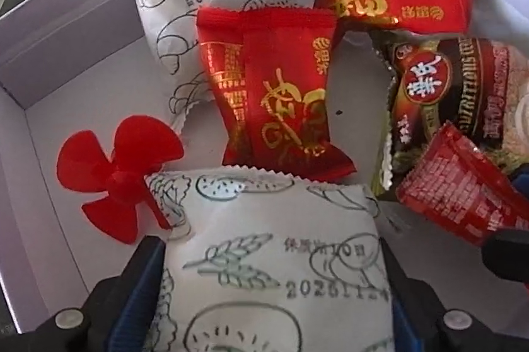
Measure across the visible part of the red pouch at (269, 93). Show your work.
True size ≈ 3.9 cm
Edges: (215, 100), (325, 86)
Apparent size = √((325 − 215)² + (100 − 86)²) = 111 px
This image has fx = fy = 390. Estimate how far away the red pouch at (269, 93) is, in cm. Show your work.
Depth = focal length × true size ÷ apparent size = 390 × 3.9 ÷ 111 = 13.7 cm
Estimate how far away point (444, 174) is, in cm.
11.3
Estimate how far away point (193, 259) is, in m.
0.09
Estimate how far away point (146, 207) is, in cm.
14.1
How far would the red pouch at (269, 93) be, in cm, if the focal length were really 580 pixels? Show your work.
Depth = focal length × true size ÷ apparent size = 580 × 3.9 ÷ 111 = 20.4 cm
